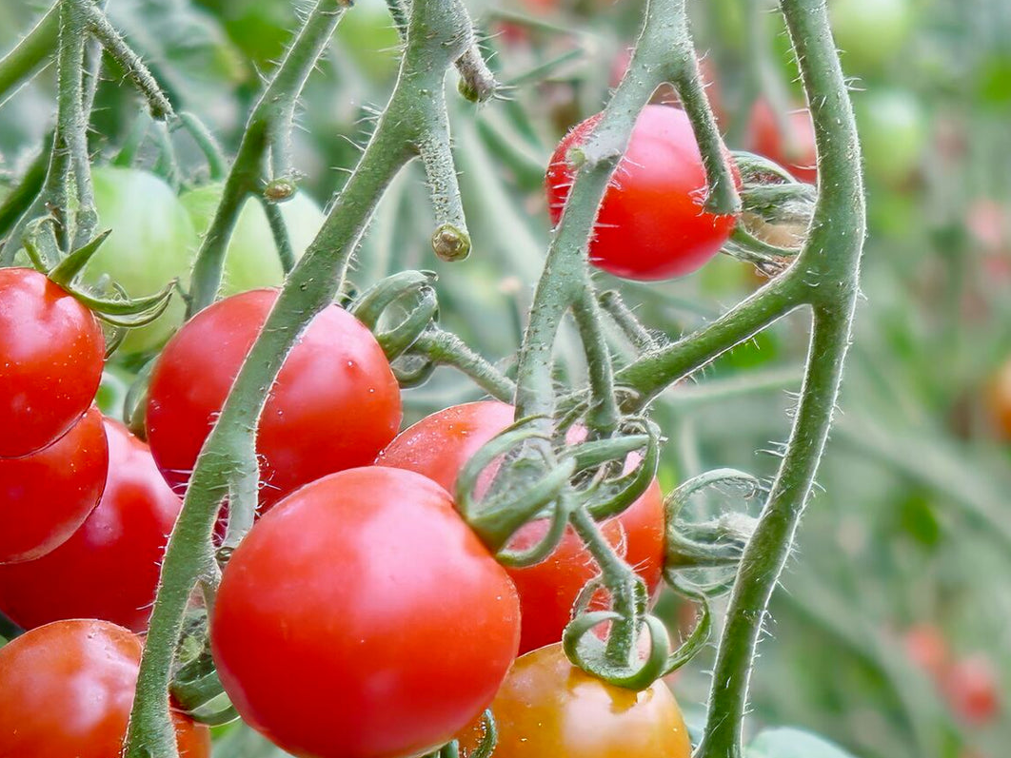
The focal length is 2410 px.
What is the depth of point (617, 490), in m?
0.25
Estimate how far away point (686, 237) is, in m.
0.30
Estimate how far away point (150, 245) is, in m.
0.33
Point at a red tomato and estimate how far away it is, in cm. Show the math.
Position in the image: (362, 621)
Opposite edges: (231, 698), (485, 550)
Size in the image = sqrt((485 - 231)**2 + (698 - 550)**2) = 294 px
Real size ~ 2.8 cm
Distance = focal length * real size / size in the image = 2410 * 2.8 / 294 = 23.0 cm
